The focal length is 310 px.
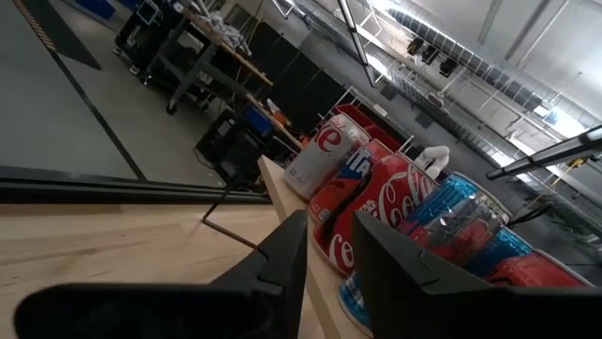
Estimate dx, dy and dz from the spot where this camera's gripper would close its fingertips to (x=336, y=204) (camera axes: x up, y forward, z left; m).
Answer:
(-0.017, 0.230, -0.027)

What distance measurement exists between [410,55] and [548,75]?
170.3 centimetres

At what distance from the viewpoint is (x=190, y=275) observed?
1.205 feet

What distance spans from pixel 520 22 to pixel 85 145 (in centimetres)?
392.5

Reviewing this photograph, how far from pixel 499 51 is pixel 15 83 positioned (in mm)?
4433

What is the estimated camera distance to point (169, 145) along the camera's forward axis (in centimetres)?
280.7

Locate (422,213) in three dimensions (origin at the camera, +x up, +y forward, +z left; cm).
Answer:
(-3.3, 24.4, -9.6)

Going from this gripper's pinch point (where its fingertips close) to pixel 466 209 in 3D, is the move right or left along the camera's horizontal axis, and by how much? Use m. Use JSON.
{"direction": "right", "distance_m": 0.111}

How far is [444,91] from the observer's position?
13.893 feet

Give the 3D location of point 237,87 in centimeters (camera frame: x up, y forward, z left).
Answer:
(110.0, 392.8, 84.6)

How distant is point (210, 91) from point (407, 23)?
267.8cm

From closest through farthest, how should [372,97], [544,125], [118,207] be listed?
1. [118,207]
2. [544,125]
3. [372,97]

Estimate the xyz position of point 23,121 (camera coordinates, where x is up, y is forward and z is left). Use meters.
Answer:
(0.284, 1.697, 1.571)

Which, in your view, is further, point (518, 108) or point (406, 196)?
point (518, 108)

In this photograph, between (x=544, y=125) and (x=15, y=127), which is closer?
(x=15, y=127)

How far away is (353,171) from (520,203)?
4960mm

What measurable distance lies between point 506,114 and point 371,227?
4.844 m

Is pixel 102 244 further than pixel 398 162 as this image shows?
Yes

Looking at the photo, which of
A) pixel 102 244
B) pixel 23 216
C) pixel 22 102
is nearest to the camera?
pixel 23 216

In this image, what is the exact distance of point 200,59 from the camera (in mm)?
3568

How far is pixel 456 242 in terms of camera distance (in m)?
0.233

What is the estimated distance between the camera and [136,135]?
8.282 ft

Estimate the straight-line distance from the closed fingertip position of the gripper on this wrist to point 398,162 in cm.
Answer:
19.4

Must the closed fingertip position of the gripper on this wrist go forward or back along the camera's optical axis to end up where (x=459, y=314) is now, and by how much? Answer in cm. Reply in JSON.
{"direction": "back", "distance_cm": 6.3}

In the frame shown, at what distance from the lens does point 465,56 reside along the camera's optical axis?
3.592 metres

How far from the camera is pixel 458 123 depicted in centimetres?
427.9

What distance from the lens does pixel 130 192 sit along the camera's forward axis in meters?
0.383
